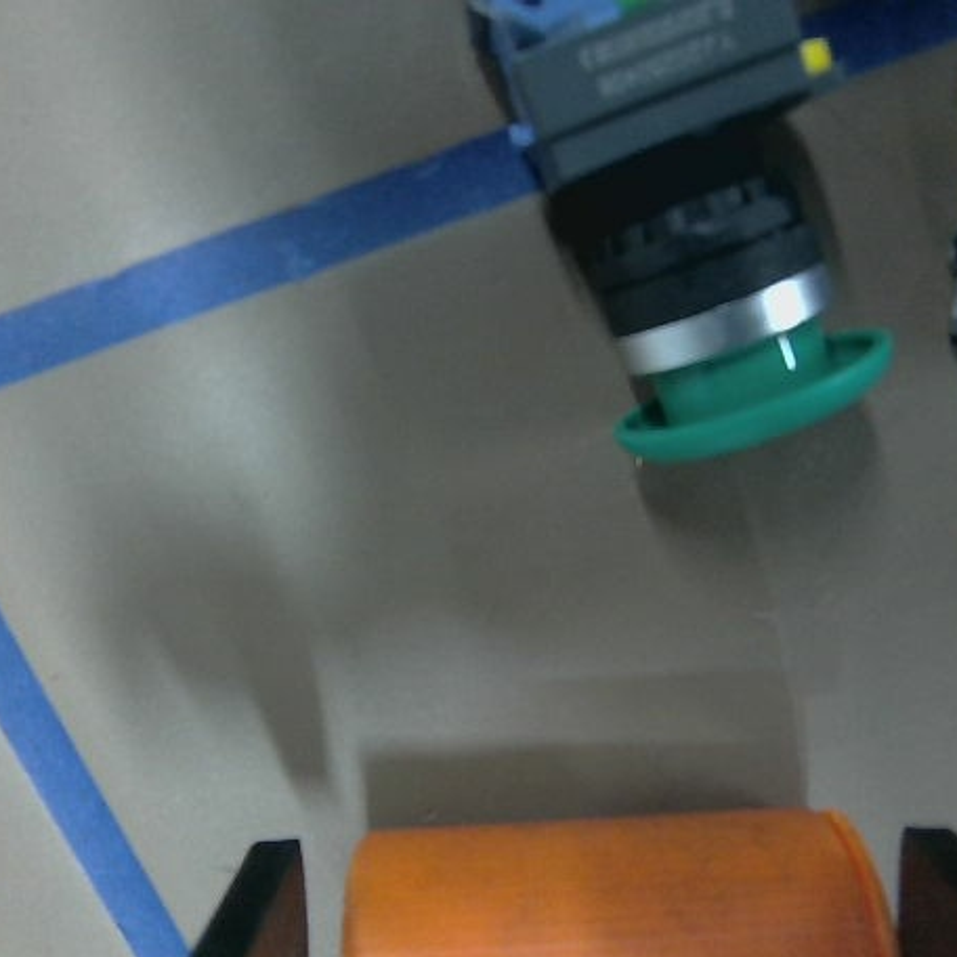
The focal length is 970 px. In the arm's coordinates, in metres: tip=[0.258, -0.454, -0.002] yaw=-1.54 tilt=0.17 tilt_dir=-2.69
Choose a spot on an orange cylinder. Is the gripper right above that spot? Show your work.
Orange cylinder: at (618, 913)
Where the gripper would land: (593, 856)
Error right in the picture ≈ 0.001 m
Error up in the picture ≈ 0.003 m
Picture right, in the arm's axes = (cos(yaw), sin(yaw)) = (cos(-1.54), sin(-1.54)) = (0.031, -1.000)
Picture up, in the arm's axes = (-sin(yaw), cos(yaw)) = (1.000, 0.031)
Move = error right × picture right + error up × picture up = 0.001 × (0.031, -1.000) + 0.003 × (1.000, 0.031) = (0.003, -0.001) m
Target = tip + move = (0.258, -0.454) + (0.003, -0.001) = (0.261, -0.455) m
Length of the move = √(0.003² + (-0.001)²) = 0.003 m
Lined up (within 0.02 m)? 0.003 < 0.02, so yes
